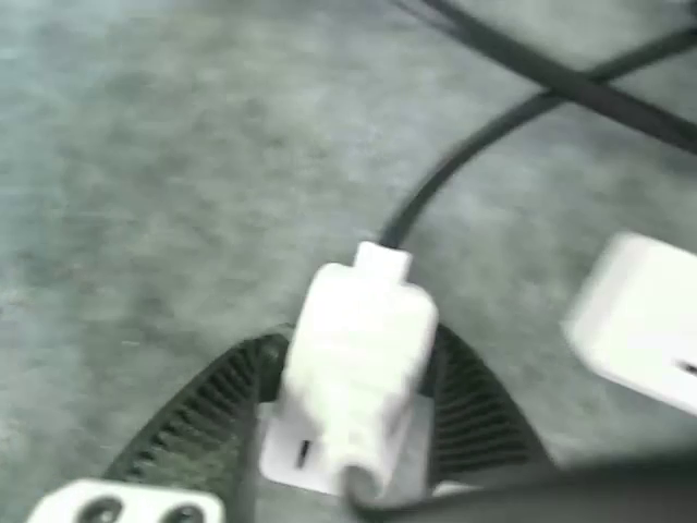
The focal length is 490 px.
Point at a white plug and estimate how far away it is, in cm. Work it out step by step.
Location: (630, 326)
Opposite edges: (624, 384), (679, 250)
Apparent span = √((679 − 624)² + (384 − 250)²) = 145 px
True span ≈ 2.9 cm
Depth = focal length × true span ÷ apparent span = 490 × 2.9 ÷ 145 = 9.8 cm
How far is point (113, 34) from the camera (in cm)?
11.7
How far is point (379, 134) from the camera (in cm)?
11.6
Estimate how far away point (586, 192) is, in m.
0.11
